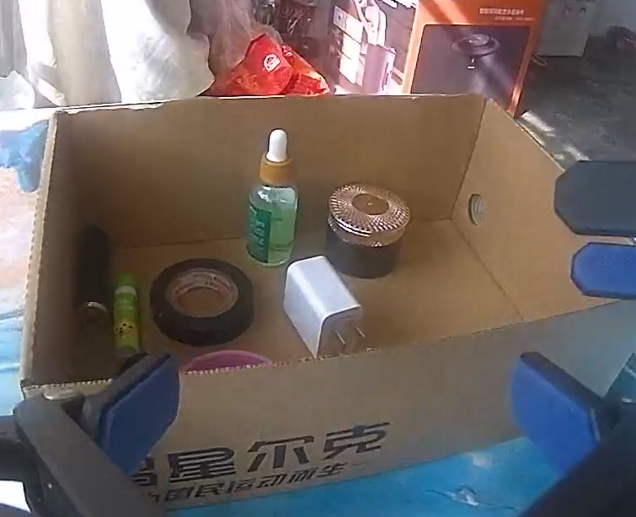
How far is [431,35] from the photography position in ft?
4.806

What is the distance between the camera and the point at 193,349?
1.274 ft

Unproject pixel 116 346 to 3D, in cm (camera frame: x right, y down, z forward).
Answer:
(-12.1, 5.4, 36.4)

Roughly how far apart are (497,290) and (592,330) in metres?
0.169

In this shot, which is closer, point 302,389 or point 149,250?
point 302,389

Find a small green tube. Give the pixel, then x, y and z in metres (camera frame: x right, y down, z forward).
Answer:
[126, 309], at (-0.120, 0.033, 0.383)

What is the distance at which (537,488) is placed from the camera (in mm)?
331

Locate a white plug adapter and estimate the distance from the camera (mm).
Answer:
(323,303), 373 mm

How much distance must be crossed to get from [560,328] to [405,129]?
21.9 cm

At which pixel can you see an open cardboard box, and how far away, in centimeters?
(272, 399), 25.2 centimeters

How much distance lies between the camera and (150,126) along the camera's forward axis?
1.298 feet

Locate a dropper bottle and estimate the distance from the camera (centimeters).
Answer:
(269, 202), 42.2 centimeters

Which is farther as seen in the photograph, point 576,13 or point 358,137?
point 576,13

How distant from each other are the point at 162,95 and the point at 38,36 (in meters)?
0.328

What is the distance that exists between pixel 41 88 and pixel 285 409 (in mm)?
1257

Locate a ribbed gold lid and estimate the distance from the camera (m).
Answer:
(366, 230), 0.430 m

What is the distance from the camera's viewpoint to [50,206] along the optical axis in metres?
0.309

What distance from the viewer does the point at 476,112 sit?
45.9 centimetres

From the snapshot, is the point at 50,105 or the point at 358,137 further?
the point at 50,105

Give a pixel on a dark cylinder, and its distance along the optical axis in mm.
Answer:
(92,269), 407 mm

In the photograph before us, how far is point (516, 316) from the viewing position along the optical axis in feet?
1.442

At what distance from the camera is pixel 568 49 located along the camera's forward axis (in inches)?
89.97

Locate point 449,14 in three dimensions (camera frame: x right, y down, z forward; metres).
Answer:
(0.322, -0.597, 1.446)
